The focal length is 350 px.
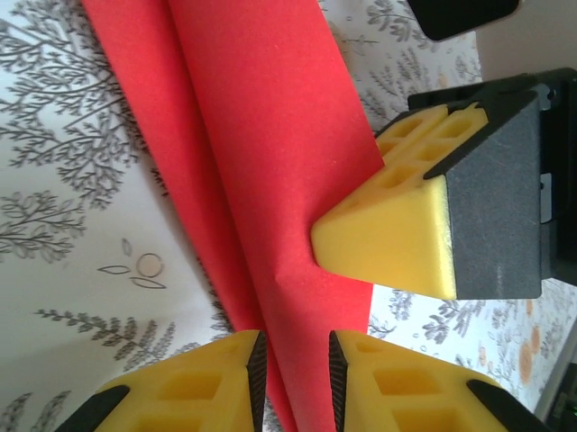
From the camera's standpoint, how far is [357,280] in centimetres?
11.0

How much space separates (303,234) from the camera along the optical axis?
103 mm

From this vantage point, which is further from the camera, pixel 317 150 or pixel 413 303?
pixel 413 303

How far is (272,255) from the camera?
10.2 centimetres

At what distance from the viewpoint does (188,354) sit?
0.249 ft

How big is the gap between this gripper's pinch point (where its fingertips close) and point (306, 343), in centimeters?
1.6

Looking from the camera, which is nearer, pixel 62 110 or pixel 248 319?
pixel 62 110

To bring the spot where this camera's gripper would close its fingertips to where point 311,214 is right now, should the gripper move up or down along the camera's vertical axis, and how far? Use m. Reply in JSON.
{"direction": "up", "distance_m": 0.035}

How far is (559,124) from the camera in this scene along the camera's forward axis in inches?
3.99

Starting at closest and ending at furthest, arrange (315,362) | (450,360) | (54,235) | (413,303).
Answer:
(54,235) → (315,362) → (413,303) → (450,360)

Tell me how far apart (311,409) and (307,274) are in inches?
1.89

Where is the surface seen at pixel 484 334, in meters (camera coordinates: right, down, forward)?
(0.148, 0.091, 0.267)

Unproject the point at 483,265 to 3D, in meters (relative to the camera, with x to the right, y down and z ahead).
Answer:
(0.052, 0.013, 0.094)

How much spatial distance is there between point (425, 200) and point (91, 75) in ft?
0.31

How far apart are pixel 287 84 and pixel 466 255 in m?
0.07

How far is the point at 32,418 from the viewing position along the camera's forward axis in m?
0.08

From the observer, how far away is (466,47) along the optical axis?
0.921ft

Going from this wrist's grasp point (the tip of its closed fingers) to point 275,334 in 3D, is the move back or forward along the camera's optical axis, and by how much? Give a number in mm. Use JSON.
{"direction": "forward", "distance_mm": 17}

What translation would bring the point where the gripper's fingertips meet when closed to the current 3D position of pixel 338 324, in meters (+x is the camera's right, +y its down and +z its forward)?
(0.013, 0.000, 0.017)

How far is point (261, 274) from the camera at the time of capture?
4.20 inches

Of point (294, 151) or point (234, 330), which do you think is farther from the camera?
point (234, 330)

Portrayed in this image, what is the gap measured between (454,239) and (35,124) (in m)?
0.11

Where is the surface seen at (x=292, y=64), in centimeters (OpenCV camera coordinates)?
(0.0, -4.0, 9.2)

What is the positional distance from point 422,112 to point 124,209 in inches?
4.07

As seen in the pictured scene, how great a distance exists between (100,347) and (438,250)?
0.09m

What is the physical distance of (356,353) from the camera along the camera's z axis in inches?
2.95

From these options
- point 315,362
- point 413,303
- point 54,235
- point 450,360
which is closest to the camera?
point 54,235
